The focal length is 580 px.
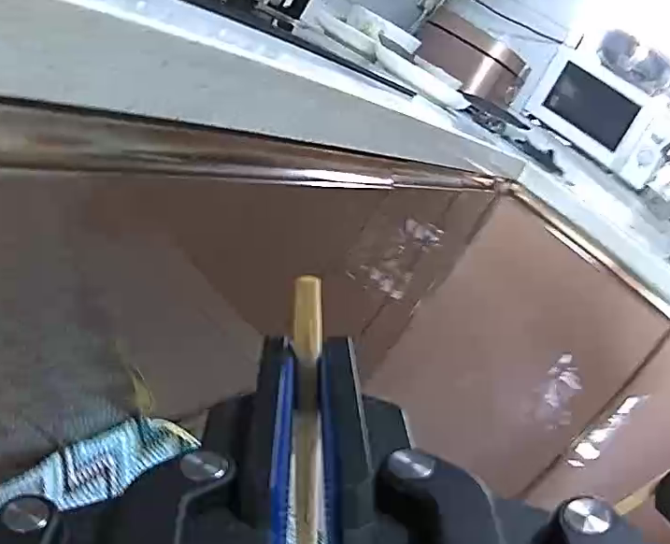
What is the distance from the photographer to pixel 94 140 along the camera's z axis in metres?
0.24

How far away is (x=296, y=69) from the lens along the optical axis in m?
0.33

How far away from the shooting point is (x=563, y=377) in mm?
1097

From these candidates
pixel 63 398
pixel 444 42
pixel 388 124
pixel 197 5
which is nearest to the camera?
pixel 197 5

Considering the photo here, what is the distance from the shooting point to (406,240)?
77.4cm

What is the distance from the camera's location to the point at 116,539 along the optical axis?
0.06 metres

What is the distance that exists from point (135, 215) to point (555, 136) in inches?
58.78

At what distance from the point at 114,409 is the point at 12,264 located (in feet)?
0.75

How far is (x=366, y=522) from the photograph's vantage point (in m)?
0.08

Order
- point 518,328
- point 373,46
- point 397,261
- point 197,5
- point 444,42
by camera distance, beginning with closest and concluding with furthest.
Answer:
point 197,5 < point 397,261 < point 373,46 < point 518,328 < point 444,42

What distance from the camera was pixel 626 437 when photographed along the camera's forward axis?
3.426 feet

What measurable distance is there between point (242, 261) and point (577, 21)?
1.48 metres

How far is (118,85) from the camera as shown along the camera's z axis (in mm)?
226

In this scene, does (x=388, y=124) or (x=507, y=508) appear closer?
(x=507, y=508)

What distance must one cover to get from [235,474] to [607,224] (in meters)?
1.09

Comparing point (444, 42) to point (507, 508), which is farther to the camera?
point (444, 42)

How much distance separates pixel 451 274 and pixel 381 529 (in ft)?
3.72

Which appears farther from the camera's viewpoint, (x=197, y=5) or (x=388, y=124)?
(x=388, y=124)

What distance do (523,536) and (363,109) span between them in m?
0.38

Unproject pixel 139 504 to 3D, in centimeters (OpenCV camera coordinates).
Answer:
(-2.6, 3.3, 7.2)

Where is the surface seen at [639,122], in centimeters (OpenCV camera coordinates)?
(85.4, -38.9, 139.8)

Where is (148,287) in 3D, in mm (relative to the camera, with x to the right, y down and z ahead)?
(-123, 12, 365)

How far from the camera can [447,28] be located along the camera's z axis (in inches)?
55.26
